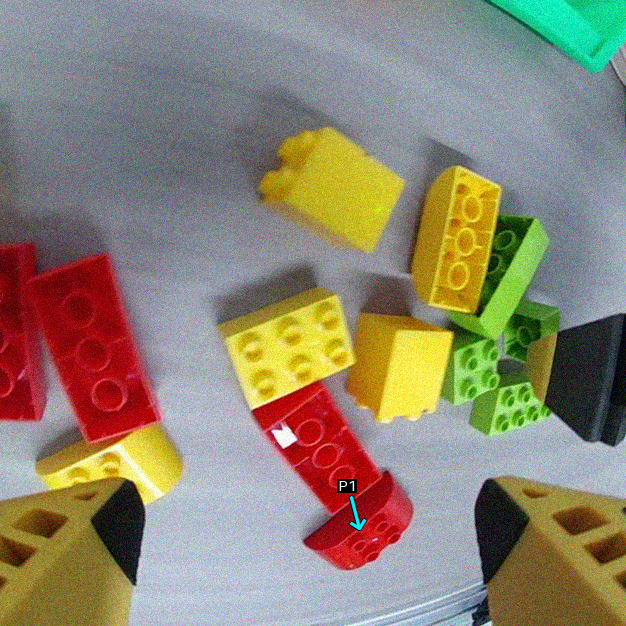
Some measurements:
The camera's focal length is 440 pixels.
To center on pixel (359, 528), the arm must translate right.
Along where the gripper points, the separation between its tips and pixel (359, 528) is 6.8 cm.
